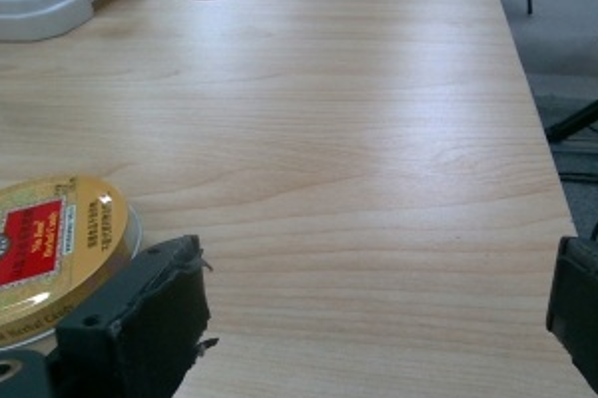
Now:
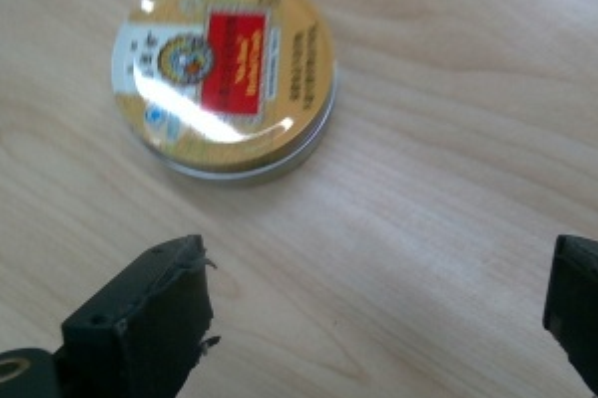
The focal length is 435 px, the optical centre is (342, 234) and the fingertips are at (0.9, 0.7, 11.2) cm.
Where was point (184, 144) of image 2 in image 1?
out of view
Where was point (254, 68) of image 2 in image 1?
[50, 237]
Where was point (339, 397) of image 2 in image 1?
out of view
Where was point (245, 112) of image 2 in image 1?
[40, 272]
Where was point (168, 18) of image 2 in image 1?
out of view
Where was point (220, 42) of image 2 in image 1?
[16, 230]
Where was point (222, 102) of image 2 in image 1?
[16, 272]
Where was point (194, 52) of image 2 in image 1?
out of view
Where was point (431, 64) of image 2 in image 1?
[238, 203]
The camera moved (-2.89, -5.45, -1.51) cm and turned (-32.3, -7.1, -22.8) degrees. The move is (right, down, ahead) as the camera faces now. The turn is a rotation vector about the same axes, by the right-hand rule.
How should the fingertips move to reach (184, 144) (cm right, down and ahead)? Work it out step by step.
In image 1: out of view, so can't triangulate
Depth by eye: about 12.7 cm
Right of the camera = (x - centre x) * depth / focal length = (184 - 342) * 12.7 / 435 = -4.6 cm
Down from the camera = (y - centre y) * depth / focal length = (144 - 234) * 12.7 / 435 = -2.6 cm
Offset = (right, down, depth) - fingertips = (-4.6, -2.6, 12.7) - (0.9, 0.7, 11.2) = (-5.5, -3.3, 1.5) cm
Would closing now pinch that exact spot? no
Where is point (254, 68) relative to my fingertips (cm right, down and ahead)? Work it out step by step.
In image 1: (50, 237)
Lens distortion: small
Corrected for the turn = (50, 237) rotated by (32.3, 7.1, 22.8) degrees = (139, -155)
Disparity in y = -155 - 68 = -223 px
Pixels from centre = -155 - 234 = -389 px
Depth = (focal length * move down - pixels from centre * move ahead) / disparity = (435 * (-5.45) - (-389) * (-1.51)) / (-223) = (-2370.75 - 587.39) / (-223) = -2958.14 / (-223) = 13.3 cm
Right of the camera = (x - centre x) * depth / focal length = (254 - 342) * 13.3 / 435 = -2.7 cm
Down from the camera = (y - centre y) * depth / focal length = (68 - 234) * 13.3 / 435 = -5.1 cm
Offset = (right, down, depth) - fingertips = (-2.7, -5.1, 13.3) - (0.9, 0.7, 11.2) = (-3.6, -5.8, 2.1) cm
Would closing now pinch that exact spot? no
